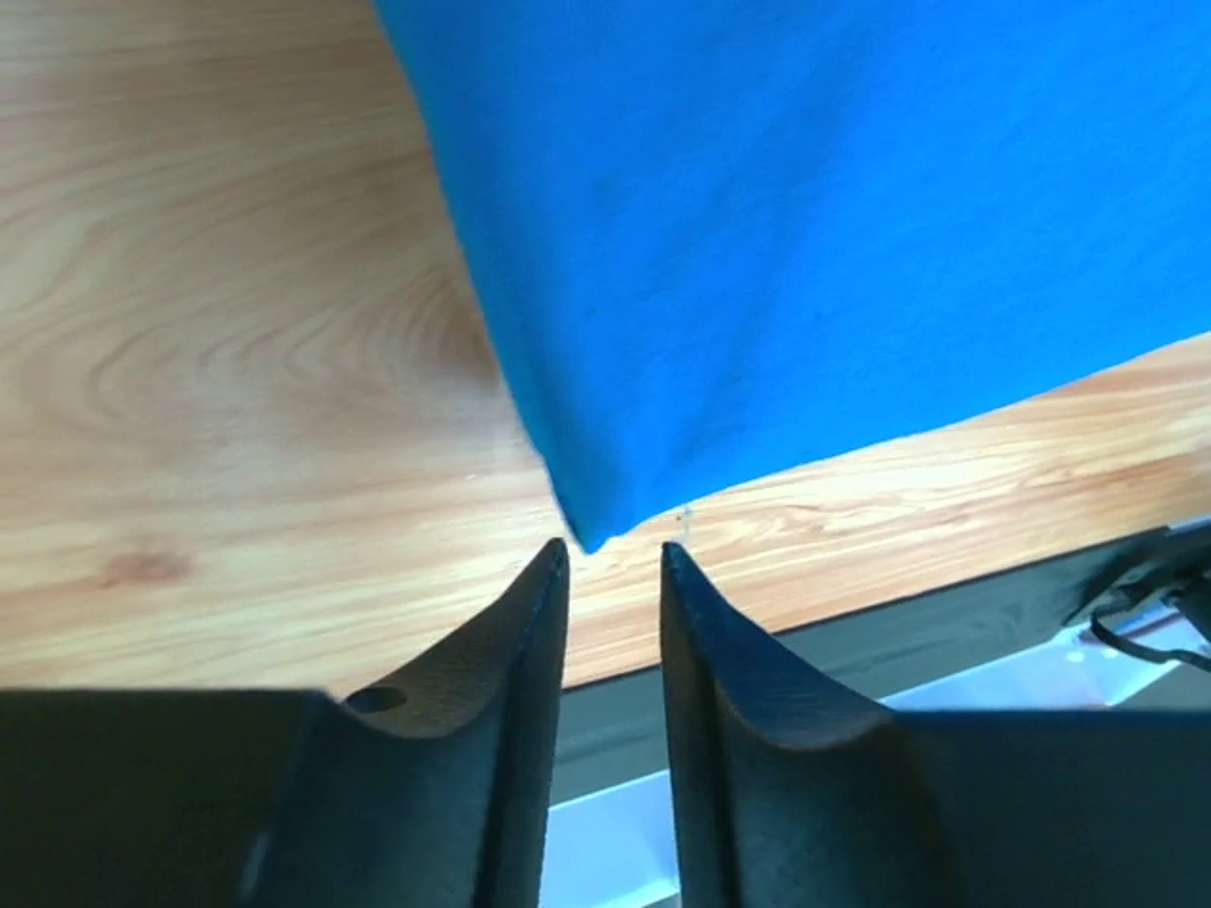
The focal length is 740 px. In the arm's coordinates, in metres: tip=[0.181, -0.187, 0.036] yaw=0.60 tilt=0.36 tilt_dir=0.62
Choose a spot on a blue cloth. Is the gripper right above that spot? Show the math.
Blue cloth: pixel (776, 235)
Going straight down, the gripper lands at: (565, 451)
Error right in the picture ≈ 0.026 m
Error up in the picture ≈ 0.067 m
Picture right, in the arm's axes = (cos(yaw), sin(yaw)) = (cos(0.60), sin(0.60)) = (0.825, 0.565)
Picture up, in the arm's axes = (-sin(yaw), cos(yaw)) = (-0.565, 0.825)
Move = error right * picture right + error up * picture up = 0.026 * (0.825, 0.565) + 0.067 * (-0.565, 0.825) = (-0.016, 0.070) m
Target = tip + move = (0.181, -0.187) + (-0.016, 0.070) = (0.165, -0.117) m
Distance to move = sqrt((-0.016)^2 + 0.070^2) = 0.072 m
Lined up (within 0.02 m)? 0.072 >= 0.02, so no
